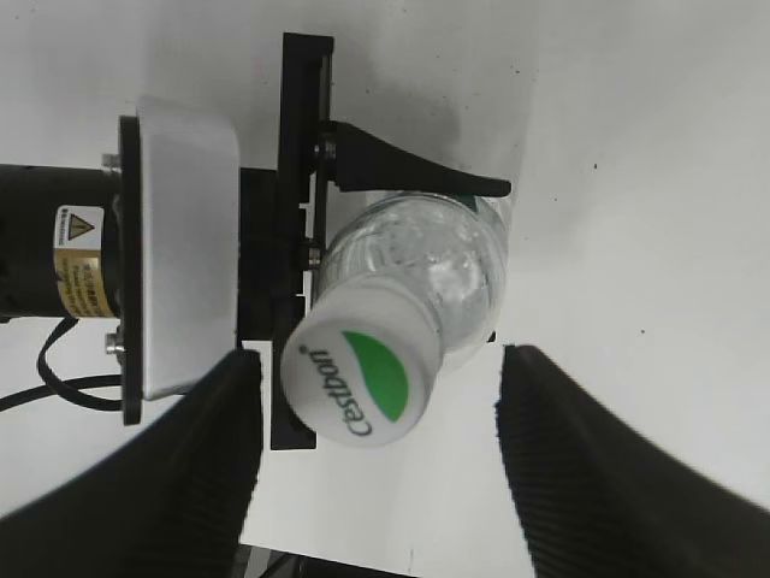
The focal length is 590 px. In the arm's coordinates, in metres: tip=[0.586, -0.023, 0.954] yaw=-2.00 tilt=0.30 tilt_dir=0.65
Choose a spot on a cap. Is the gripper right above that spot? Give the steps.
Cap: at (360, 373)
Spot straight below the gripper: (382, 390)
Error right in the picture ≈ -0.003 m
Error up in the picture ≈ 0.005 m
Picture right, in the arm's axes = (cos(yaw), sin(yaw)) = (cos(-2.00), sin(-2.00)) = (-0.416, -0.909)
Picture up, in the arm's axes = (-sin(yaw), cos(yaw)) = (0.909, -0.416)
Move = error right × picture right + error up × picture up = -0.003 × (-0.416, -0.909) + 0.005 × (0.909, -0.416) = (0.006, 0.001) m
New position = tip + move = (0.586, -0.023) + (0.006, 0.001) = (0.592, -0.022) m
Length of the move = √(0.006² + 0.001²) = 0.006 m
Lined up (within 0.02 m)? 0.006 < 0.02, so yes
